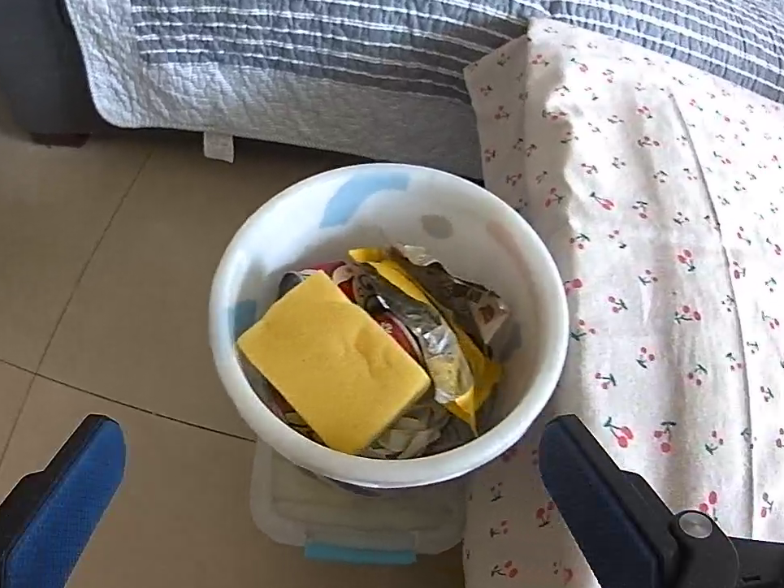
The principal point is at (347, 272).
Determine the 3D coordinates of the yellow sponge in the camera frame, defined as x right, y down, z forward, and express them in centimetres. (-0.8, 3.5, 23.9)
